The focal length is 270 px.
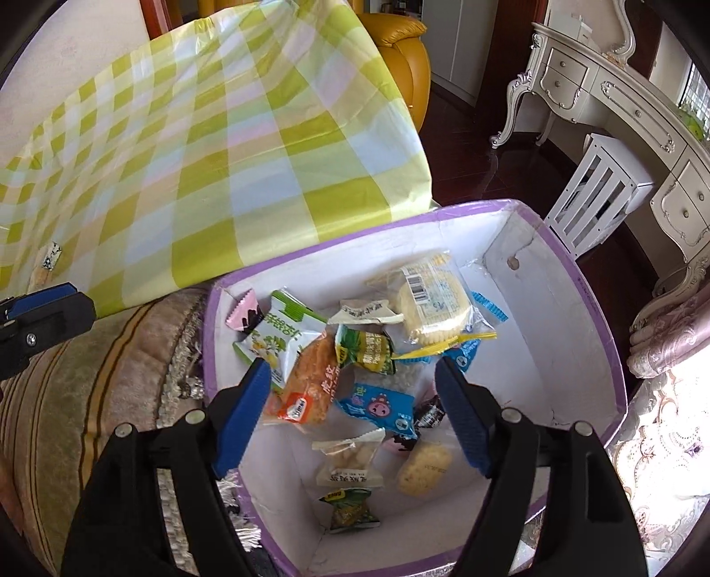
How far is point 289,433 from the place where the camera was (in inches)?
9.55

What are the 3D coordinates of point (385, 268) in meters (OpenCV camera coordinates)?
(0.032, -0.024, 0.271)

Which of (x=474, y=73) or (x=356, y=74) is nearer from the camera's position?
(x=356, y=74)

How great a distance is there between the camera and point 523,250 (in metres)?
0.25

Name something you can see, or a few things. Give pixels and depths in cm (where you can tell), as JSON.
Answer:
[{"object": "orange bread pack", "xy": [306, 382], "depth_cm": 21.5}, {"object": "purple-rimmed white box", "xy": [573, 284], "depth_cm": 19.9}, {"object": "round rice cracker pack", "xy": [433, 302], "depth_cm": 23.1}, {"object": "yellow leather chair", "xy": [400, 58]}]

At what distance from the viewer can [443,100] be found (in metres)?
1.50

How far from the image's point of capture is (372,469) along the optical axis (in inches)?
8.42

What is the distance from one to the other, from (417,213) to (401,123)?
8.2 cm

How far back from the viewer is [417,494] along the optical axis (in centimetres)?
20.9

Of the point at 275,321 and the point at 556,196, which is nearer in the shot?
the point at 275,321

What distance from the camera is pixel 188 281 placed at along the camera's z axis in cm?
17.6

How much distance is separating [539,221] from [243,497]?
33.3cm

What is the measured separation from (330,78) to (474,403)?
0.31 metres

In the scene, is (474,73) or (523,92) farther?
(474,73)

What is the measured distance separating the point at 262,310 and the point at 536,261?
0.918ft

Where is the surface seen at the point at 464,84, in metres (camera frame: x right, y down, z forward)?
(0.769, -1.439, 1.375)

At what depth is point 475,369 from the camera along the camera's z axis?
26.9cm

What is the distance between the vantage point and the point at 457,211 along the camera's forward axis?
0.22 meters
